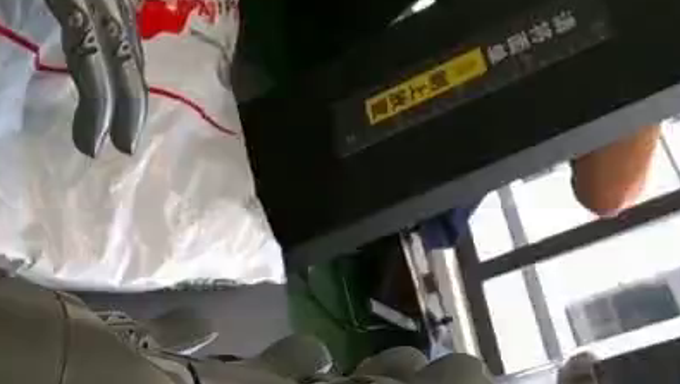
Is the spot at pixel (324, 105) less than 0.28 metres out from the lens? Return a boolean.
False
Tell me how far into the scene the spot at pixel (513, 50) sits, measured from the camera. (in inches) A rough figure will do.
21 inches
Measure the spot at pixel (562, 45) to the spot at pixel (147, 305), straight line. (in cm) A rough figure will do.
32 centimetres
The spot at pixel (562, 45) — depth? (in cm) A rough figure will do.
51 centimetres
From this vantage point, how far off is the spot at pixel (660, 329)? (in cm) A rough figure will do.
336 centimetres
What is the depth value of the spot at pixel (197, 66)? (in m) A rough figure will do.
0.44 metres
